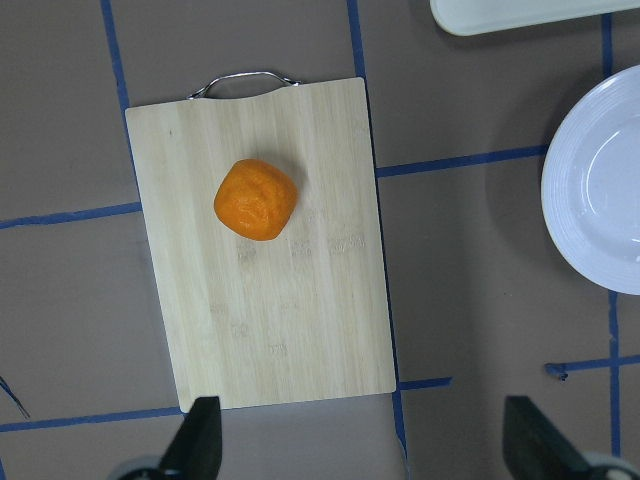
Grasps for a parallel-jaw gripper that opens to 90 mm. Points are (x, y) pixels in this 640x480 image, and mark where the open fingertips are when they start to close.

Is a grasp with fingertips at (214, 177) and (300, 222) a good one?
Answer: Yes

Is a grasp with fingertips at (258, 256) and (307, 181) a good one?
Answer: No

